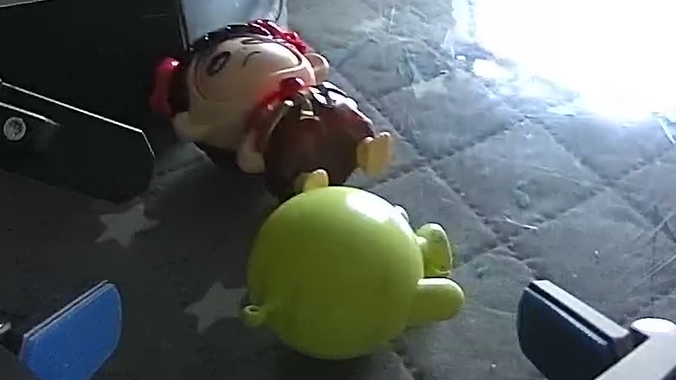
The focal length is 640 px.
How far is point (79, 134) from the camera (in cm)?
14.2
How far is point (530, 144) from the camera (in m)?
0.265
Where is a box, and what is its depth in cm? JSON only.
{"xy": [112, 0], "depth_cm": 25.8}
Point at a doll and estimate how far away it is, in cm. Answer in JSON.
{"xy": [276, 102], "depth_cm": 22.6}
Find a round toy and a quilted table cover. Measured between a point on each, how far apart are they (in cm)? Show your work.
Round toy: pixel (339, 275), depth ≈ 16.0 cm
Quilted table cover: pixel (619, 189), depth ≈ 23.6 cm
Difference across the image ≈ 11.6 cm
Depth difference = 23.6 − 16.0 = 7.6 cm
Straight-line distance = √(difference across the image² + depth difference²) = √(11.6² + 7.6²) = 13.9 cm
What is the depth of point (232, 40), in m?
0.253
